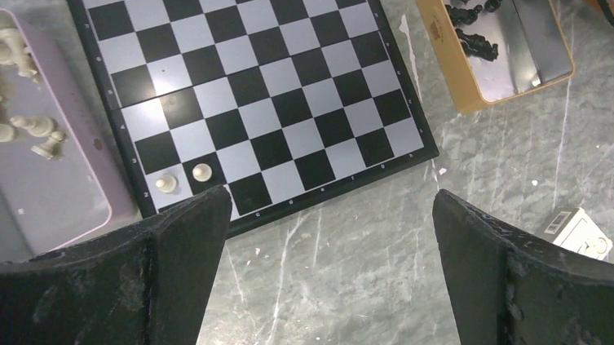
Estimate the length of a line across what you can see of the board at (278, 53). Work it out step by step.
Physical size ~ 28.0 cm
Edges: (107, 114), (385, 16)
Size in pixels = sqrt((385 - 107)**2 + (114 - 16)**2) = 295 px
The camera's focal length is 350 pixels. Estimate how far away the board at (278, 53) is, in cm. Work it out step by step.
Depth = focal length * physical size / size in pixels = 350 * 28.0 / 295 = 33.2 cm
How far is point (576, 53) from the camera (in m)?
0.425
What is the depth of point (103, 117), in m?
0.322
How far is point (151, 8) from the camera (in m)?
0.324
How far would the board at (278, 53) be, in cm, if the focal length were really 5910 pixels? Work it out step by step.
Depth = focal length * physical size / size in pixels = 5910 * 28.0 / 295 = 560.9 cm
